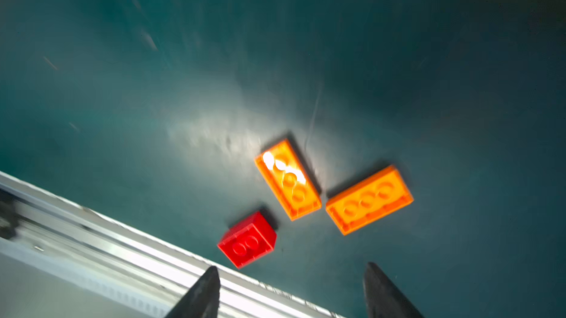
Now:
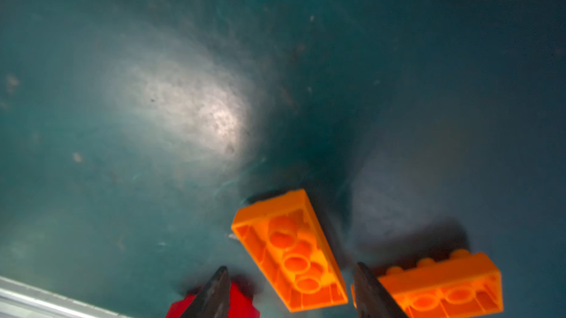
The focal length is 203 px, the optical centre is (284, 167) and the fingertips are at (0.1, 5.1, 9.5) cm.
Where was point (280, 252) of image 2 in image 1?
[280, 176]
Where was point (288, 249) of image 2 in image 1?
[283, 174]
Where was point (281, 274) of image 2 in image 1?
[283, 194]
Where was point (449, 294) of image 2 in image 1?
[371, 195]
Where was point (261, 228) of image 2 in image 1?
[269, 165]
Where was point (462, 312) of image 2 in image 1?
[383, 209]
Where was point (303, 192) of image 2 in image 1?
[287, 140]
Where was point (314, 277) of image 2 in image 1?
[300, 192]
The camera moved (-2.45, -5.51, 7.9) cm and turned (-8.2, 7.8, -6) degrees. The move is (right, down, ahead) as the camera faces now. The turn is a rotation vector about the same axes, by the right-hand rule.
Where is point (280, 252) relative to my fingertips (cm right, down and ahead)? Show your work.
Same point in image 1: (280, 176)
Lens distortion: small
With the camera's turn undone = (280, 176) rotated by (8.2, -7.8, 6) degrees = (253, 145)
Disparity in y = 145 - 252 = -107 px
Pixels from centre = 145 - 167 = -22 px
Depth = (focal length × move down - pixels from centre × move ahead) / disparity = (203 × (-5.51) - (-22) × 7.9) / (-107) = (-1118.53 - (-173.8)) / (-107) = -944.73 / (-107) = 8.8 cm
Right of the camera ≈ -0.2 cm
Down from the camera ≈ 3.5 cm
Offset = (right, down, depth) - fingertips = (-0.2, 3.5, 8.8) - (0.1, 5.1, 9.5) = (-0.3, -1.6, -0.7) cm
If I closed now, would that point be between the fingertips? maybe
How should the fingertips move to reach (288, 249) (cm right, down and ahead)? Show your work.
Same point in image 1: (283, 174)
Lens distortion: small
With the camera's turn undone = (283, 174) rotated by (8.2, -7.8, 6) degrees = (256, 143)
Disparity in y = 143 - 249 = -106 px
Pixels from centre = 143 - 167 = -24 px
Depth = (focal length × move down - pixels from centre × move ahead) / disparity = (203 × (-5.51) - (-24) × 7.9) / (-106) = (-1118.53 - (-189.6)) / (-106) = -928.93 / (-106) = 8.8 cm
Right of the camera ≈ 0.2 cm
Down from the camera ≈ 3.3 cm
Offset = (right, down, depth) - fingertips = (0.2, 3.3, 8.8) - (0.1, 5.1, 9.5) = (0.1, -1.8, -0.7) cm
If I closed now, would that point be between the fingertips? no
